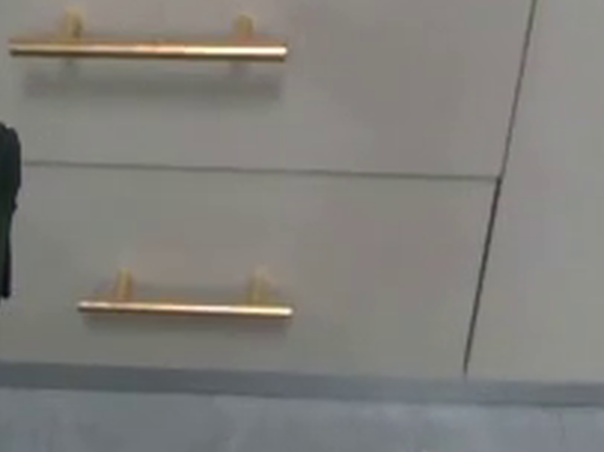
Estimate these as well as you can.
1. At what distance from the camera does point x=462, y=120 appear in centimeters? Use a full sentence.
The estimated depth of point x=462, y=120 from the camera is 58.7 centimeters.
2. At what distance from the camera does point x=105, y=78 appear in centimeters? Use a full sentence.
The estimated depth of point x=105, y=78 from the camera is 57.1 centimeters.
3. At what distance from the camera does point x=394, y=402 appear in centimeters? Use a full sentence.
The estimated depth of point x=394, y=402 from the camera is 79.5 centimeters.
4. At what distance from the camera does point x=180, y=376 appear in centimeters? Use a full sentence.
The estimated depth of point x=180, y=376 from the camera is 81.4 centimeters.
